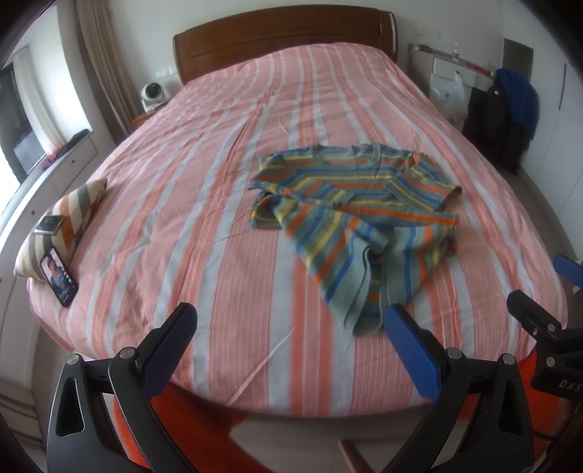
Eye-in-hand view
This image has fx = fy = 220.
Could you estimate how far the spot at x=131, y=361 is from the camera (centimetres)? 5.7 cm
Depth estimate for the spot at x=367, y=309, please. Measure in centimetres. 26.3 cm
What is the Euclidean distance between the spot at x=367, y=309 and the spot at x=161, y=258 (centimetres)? 33.5 cm
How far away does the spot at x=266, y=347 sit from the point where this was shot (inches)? 9.8 in
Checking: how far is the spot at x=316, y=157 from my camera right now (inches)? 18.5 in
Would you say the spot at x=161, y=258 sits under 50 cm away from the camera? yes
